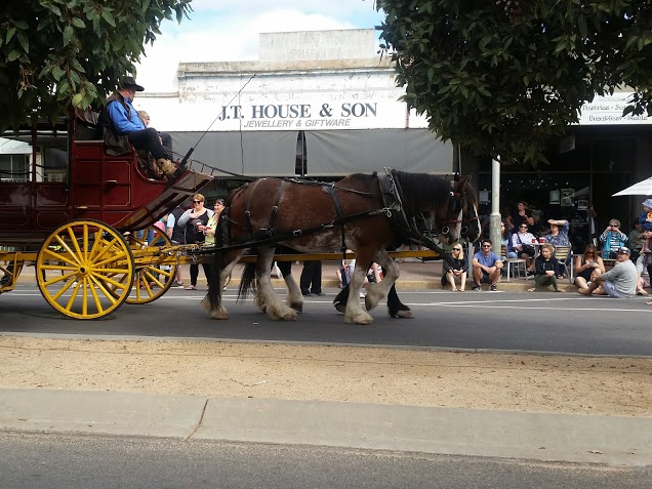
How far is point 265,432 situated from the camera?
18.8ft

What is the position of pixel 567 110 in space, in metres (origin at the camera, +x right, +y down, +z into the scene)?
(2.24, -1.25, 7.48)

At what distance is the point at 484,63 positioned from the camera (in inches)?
271

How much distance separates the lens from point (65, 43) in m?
6.47

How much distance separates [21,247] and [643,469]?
7.82 meters

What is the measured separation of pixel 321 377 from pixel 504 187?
642 inches

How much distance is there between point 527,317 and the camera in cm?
1165

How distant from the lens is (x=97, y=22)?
6.48 meters

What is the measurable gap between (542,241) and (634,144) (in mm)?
5434

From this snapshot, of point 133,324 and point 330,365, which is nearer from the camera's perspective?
point 330,365

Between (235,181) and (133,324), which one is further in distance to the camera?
(235,181)

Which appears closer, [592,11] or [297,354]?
[592,11]

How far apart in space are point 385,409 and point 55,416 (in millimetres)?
2518

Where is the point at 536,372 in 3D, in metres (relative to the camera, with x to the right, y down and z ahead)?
(1.89, 1.16, 7.29)

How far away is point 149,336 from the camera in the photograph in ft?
27.8

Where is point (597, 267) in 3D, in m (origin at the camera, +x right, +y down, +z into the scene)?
(5.44, 0.45, 16.30)

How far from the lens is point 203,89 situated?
68.7 feet

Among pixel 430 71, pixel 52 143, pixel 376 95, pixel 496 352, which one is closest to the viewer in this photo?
pixel 430 71

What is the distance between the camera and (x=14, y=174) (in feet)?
32.0

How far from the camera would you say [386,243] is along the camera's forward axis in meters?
9.99

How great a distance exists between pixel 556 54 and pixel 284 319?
16.7 ft

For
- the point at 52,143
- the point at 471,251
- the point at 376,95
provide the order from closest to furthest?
the point at 52,143 → the point at 471,251 → the point at 376,95

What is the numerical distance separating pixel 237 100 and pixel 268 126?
3.63 ft
